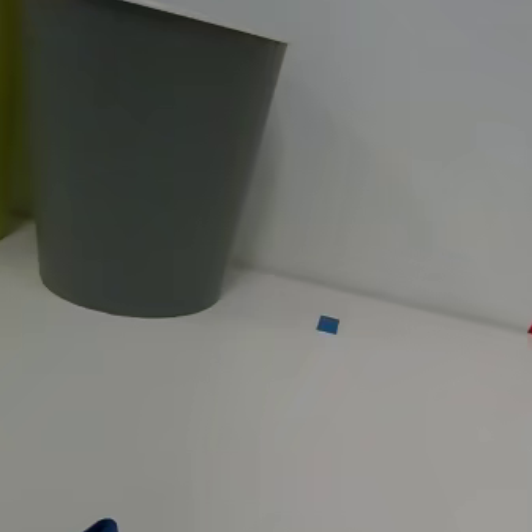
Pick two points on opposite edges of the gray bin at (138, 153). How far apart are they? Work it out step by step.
Actual size ≈ 23.5 cm
Opposite edges: (74, 302), (152, 9)
Size in the image = √((152 − 74)² + (302 − 9)²) = 303 px
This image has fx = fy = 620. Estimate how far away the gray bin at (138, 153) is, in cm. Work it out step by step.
Distance from the camera = focal length × actual size ÷ size in the image = 620 × 23.5 ÷ 303 = 48.1 cm
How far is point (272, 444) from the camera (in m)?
0.40
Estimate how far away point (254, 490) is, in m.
0.35
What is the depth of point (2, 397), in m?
0.38
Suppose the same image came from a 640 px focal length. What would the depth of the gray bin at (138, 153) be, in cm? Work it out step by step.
Distance from the camera = focal length × actual size ÷ size in the image = 640 × 23.5 ÷ 303 = 49.6 cm
